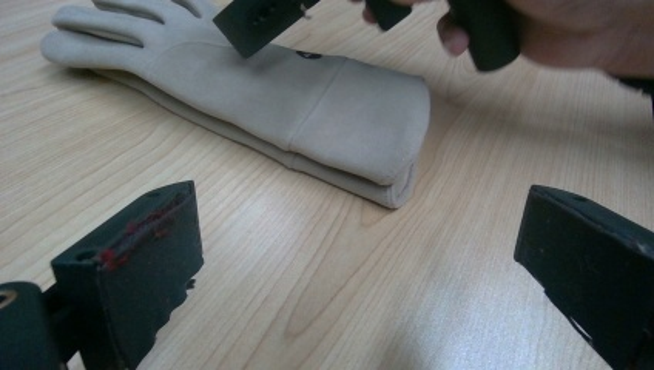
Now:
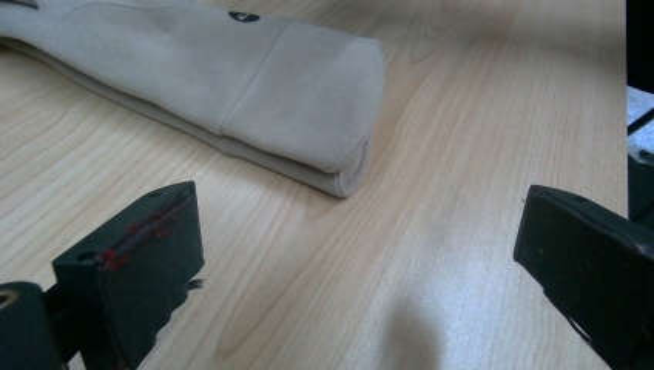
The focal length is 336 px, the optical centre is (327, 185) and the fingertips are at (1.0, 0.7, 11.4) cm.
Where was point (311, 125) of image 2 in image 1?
[367, 143]
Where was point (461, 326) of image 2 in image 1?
[507, 326]
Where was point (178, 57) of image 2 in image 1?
[253, 86]
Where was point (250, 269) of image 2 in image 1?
[313, 265]
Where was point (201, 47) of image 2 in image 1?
[273, 78]
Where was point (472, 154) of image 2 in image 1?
[509, 178]
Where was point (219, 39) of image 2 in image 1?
[288, 72]
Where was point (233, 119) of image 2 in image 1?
[300, 136]
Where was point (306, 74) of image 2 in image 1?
[363, 101]
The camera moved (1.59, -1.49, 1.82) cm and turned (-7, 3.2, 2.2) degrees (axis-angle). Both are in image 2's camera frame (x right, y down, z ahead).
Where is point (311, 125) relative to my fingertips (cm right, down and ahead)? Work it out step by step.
Same point in image 1: (367, 143)
Lens distortion: small
Corrected for the turn = (367, 143) rotated by (7, -3.2, -2.2) degrees = (346, 100)
Disparity in x = 346 - 311 = 35 px
Pixels from centre = 346 - 327 = 19 px
Depth = (focal length * move right - pixels from centre * move ahead) / disparity = (336 * 1.59 - 19 * 1.82) / 35 = (534.24 - 34.58) / 35 = 499.66 / 35 = 14.3 cm
Right of the camera = (x - centre x) * depth / focal length = (311 - 327) * 14.3 / 336 = -0.7 cm
Down from the camera = (y - centre y) * depth / focal length = (125 - 185) * 14.3 / 336 = -2.6 cm
From the fingertips = (right, down, depth) - fingertips = (-0.7, -2.6, 14.3) - (1.0, 0.7, 11.4) = (-1.7, -3.3, 2.9) cm
If I closed now, would that point be between the fingertips? no
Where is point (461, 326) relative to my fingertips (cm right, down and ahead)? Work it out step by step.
Same point in image 1: (507, 326)
Lens distortion: small
Corrected for the turn = (507, 326) rotated by (7, -3.2, -2.2) degrees = (481, 271)
Disparity in y = 271 - 326 = -55 px
Pixels from centre = 271 - 185 = 86 px
Depth = (focal length * move down - pixels from centre * move ahead) / disparity = (336 * (-1.49) - 86 * 1.82) / (-55) = (-500.64 - 156.52) / (-55) = -657.16 / (-55) = 11.9 cm
Right of the camera = (x - centre x) * depth / focal length = (461 - 327) * 11.9 / 336 = 4.7 cm
Down from the camera = (y - centre y) * depth / focal length = (326 - 185) * 11.9 / 336 = 5.0 cm
From the fingertips = (right, down, depth) - fingertips = (4.7, 5.0, 11.9) - (1.0, 0.7, 11.4) = (3.7, 4.3, 0.5) cm
If I closed now, would that point be between the fingertips? no
